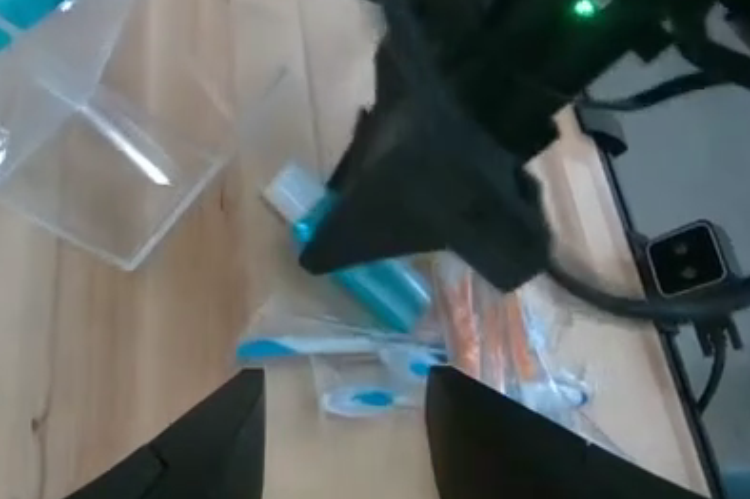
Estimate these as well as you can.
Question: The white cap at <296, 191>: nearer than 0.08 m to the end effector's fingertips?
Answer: no

